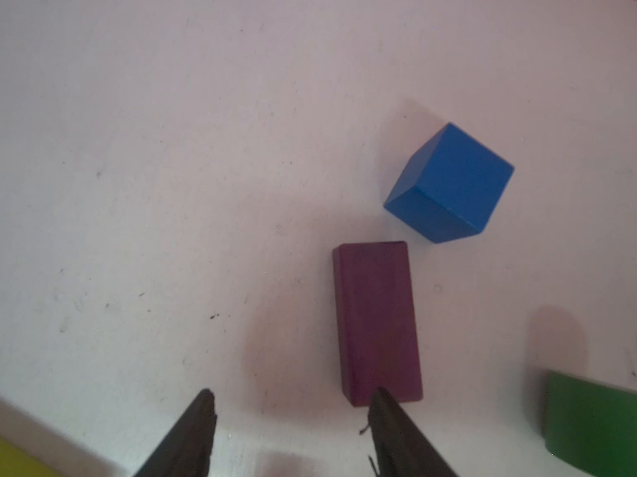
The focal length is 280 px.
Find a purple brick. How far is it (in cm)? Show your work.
Location: (377, 334)
Endpoints: (338, 326), (415, 318)
Size in pixels = √((415 − 338)² + (326 − 318)²) = 77 px
Real size ≈ 3.1 cm
Distance from the camera = focal length × real size ÷ size in pixels = 280 × 3.1 ÷ 77 = 11.3 cm
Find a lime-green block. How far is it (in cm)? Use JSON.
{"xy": [603, 420], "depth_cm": 10.2}
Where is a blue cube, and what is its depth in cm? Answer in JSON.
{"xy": [449, 188], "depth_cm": 10.6}
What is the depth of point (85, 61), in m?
0.133
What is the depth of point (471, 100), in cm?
14.4
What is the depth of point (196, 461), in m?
0.078
